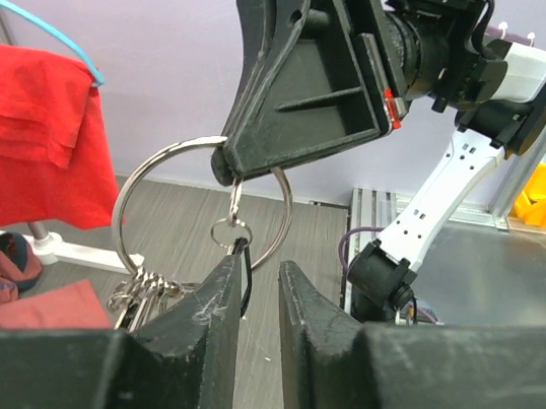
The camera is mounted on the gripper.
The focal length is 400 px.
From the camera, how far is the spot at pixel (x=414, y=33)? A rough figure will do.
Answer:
The spot at pixel (x=414, y=33) sits 247 millimeters from the camera.
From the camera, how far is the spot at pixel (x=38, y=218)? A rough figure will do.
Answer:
The spot at pixel (x=38, y=218) sits 631 millimeters from the camera.
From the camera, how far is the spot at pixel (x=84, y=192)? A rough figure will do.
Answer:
The spot at pixel (x=84, y=192) sits 585 millimeters from the camera.
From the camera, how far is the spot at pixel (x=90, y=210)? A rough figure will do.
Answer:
The spot at pixel (x=90, y=210) sits 605 millimeters from the camera.
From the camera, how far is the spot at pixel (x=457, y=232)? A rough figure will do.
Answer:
The spot at pixel (x=457, y=232) sits 780 millimeters from the camera.
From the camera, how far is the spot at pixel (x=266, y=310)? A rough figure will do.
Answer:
The spot at pixel (x=266, y=310) sits 640 millimeters from the camera.
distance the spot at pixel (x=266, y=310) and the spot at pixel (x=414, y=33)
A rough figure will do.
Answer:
The segment joining the spot at pixel (x=266, y=310) and the spot at pixel (x=414, y=33) has a length of 489 millimeters.
